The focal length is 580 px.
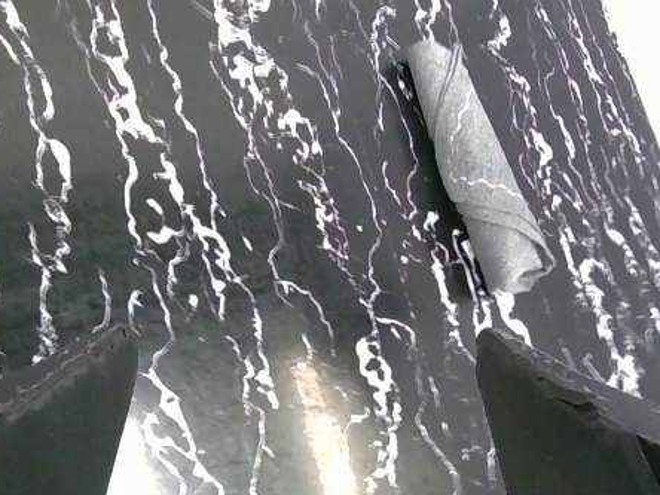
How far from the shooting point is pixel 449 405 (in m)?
0.471

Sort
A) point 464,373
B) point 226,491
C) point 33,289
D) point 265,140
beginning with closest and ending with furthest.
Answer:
1. point 33,289
2. point 226,491
3. point 265,140
4. point 464,373

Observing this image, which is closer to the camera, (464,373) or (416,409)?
(416,409)

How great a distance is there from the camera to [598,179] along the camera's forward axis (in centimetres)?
68.7

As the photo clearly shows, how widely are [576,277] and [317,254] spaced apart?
1.037 ft

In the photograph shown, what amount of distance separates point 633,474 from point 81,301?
32.6 cm

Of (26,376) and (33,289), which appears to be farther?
(33,289)

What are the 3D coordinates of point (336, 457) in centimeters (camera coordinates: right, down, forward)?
(0.5, 14.8, 40.4)

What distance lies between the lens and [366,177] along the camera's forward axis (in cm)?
49.3

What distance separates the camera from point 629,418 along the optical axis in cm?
8.9

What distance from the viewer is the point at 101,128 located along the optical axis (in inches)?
14.98

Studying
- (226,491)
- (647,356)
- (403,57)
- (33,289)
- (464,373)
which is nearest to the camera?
(33,289)

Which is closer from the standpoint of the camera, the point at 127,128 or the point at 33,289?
the point at 33,289

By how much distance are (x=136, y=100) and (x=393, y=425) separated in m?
0.301

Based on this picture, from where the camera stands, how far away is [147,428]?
342mm

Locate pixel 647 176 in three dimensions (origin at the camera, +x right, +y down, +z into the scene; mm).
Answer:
(408, -92, 752)

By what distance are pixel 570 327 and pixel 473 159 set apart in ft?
0.683

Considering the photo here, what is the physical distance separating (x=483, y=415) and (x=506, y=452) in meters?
0.381

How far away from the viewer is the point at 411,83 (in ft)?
1.829

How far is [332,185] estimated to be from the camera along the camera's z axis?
18.53 inches

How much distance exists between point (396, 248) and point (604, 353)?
0.908 feet

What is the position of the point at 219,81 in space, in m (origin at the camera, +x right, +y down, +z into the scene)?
(-0.084, -0.126, 0.442)

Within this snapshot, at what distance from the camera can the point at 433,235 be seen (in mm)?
516
